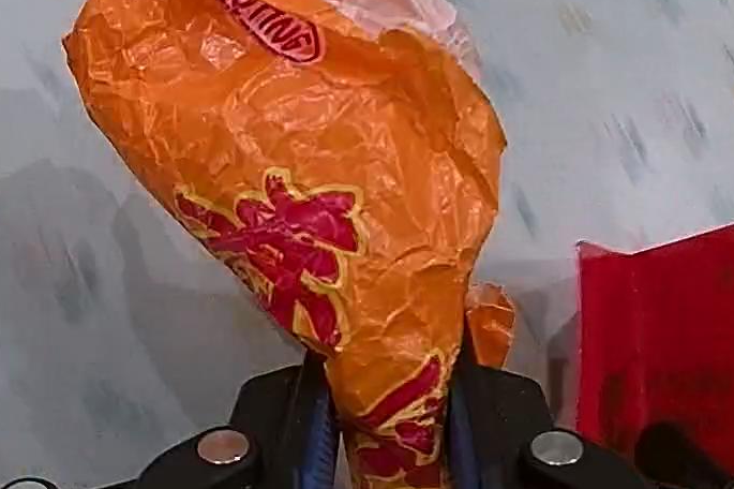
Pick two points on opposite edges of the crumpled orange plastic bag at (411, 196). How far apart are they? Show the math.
Physical size ≈ 4.5 cm
Opposite edges: (252, 295), (505, 139)
Apparent size = sqrt((505 - 252)^2 + (295 - 139)^2) = 297 px
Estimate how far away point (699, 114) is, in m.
0.214
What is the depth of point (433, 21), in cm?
9.9
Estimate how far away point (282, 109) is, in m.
0.091
